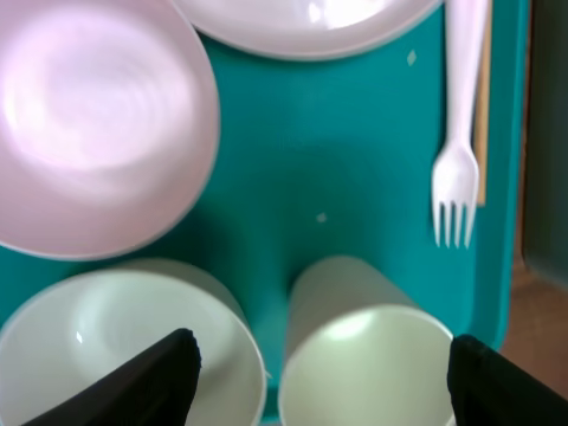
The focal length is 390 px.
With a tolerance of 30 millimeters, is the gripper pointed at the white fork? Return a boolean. false
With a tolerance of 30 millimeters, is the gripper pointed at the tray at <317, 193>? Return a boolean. true
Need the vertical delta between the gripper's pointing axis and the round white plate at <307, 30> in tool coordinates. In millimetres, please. 70 millimeters up
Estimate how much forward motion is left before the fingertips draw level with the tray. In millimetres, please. 126 millimeters
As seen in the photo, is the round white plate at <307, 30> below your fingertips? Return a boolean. false
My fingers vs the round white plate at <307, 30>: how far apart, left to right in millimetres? 8 millimeters to the left
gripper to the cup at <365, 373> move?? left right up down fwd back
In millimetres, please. 21 millimeters to the right / 92 millimeters down / 73 millimeters forward
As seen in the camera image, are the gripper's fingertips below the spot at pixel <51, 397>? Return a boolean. false
